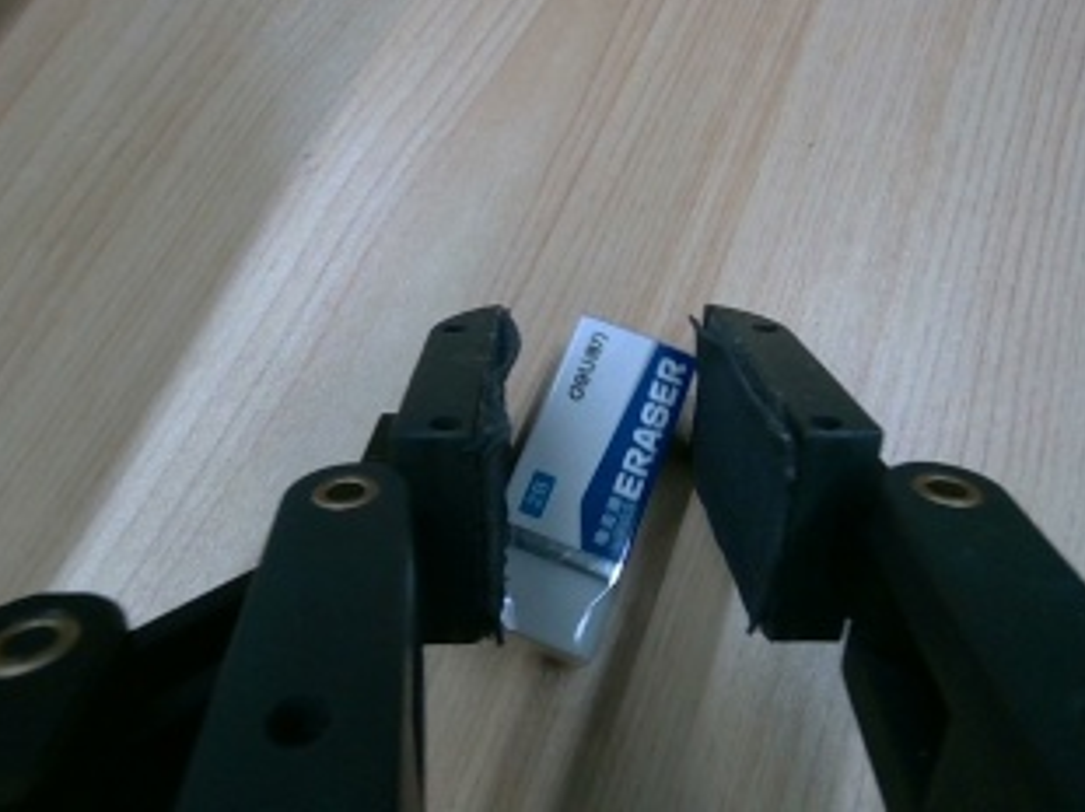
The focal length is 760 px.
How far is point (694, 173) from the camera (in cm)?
12.8
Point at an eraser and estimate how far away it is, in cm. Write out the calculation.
Position in the image: (582, 488)
Endpoints: (528, 635), (635, 335)
Size in the image = √((635 - 528)² + (635 - 335)²) = 319 px
True size ≈ 4.1 cm
Depth = focal length × true size / size in the image = 760 × 4.1 / 319 = 9.8 cm
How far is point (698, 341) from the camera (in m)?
0.098
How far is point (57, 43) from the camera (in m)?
0.137
